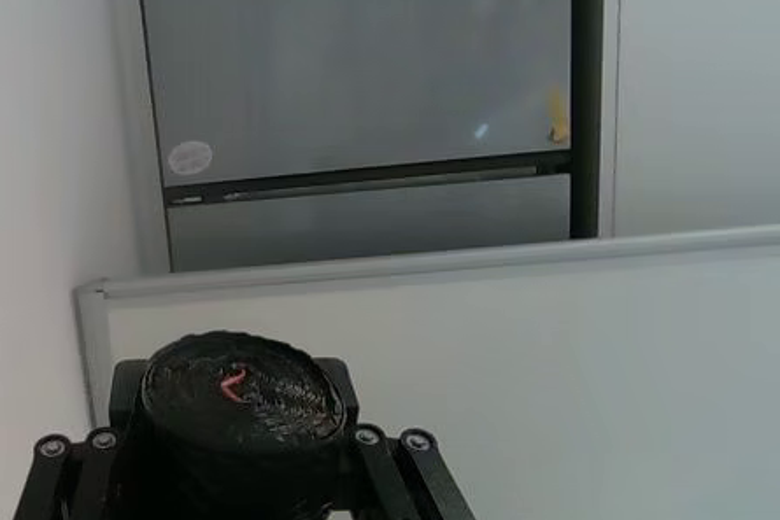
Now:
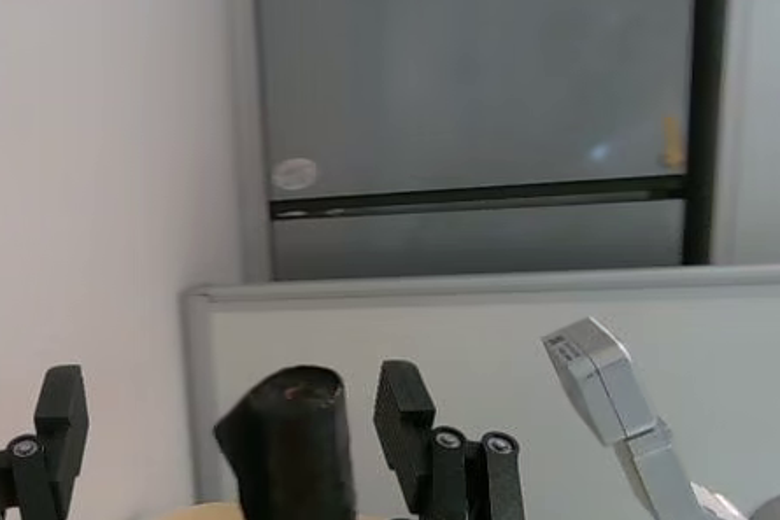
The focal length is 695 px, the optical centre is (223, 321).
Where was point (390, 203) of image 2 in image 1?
[287, 186]
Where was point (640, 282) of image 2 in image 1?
[539, 257]
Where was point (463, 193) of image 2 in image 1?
[360, 173]
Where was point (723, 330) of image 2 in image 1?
[616, 300]
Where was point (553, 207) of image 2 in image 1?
[447, 185]
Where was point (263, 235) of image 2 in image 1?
[160, 225]
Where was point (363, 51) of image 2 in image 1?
[253, 28]
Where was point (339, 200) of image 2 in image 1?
[235, 184]
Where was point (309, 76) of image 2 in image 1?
[198, 54]
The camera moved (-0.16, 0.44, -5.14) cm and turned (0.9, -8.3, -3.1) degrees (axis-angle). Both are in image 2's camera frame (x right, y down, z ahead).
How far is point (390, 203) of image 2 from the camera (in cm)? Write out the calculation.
Same point in image 1: (287, 186)
Lens distortion: small
Corrected for the turn = (287, 186) rotated by (-0.9, 8.3, 3.1) degrees = (397, 201)
Shift in x = 397 − 390 = 7 px, too small to triangulate
Depth ≈ 101.8 cm
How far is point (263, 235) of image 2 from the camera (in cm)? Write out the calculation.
Same point in image 1: (160, 225)
Lens distortion: small
Corrected for the turn = (160, 225) rotated by (-0.9, 8.3, 3.1) degrees = (266, 236)
Shift in x = 266 − 263 = 3 px, too small to triangulate
Depth ≈ 108.1 cm
